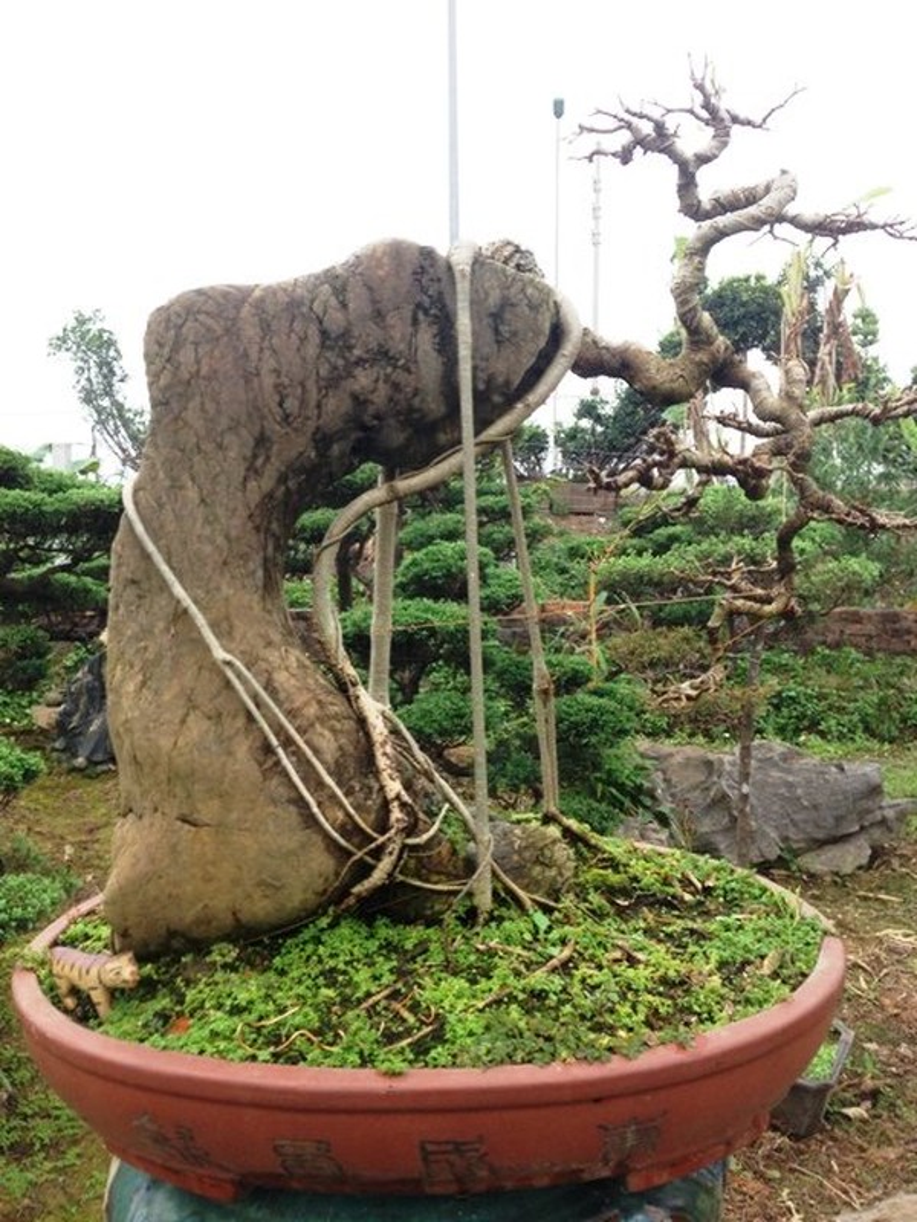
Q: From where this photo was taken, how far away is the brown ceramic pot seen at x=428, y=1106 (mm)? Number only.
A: 1678
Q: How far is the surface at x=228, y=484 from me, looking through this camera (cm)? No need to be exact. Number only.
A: 207
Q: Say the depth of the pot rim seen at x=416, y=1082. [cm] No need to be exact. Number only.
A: 168
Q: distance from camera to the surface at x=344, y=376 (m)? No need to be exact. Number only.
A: 2.08
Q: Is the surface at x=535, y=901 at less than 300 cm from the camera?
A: yes
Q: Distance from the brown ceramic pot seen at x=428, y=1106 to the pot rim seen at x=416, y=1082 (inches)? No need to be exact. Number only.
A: 1
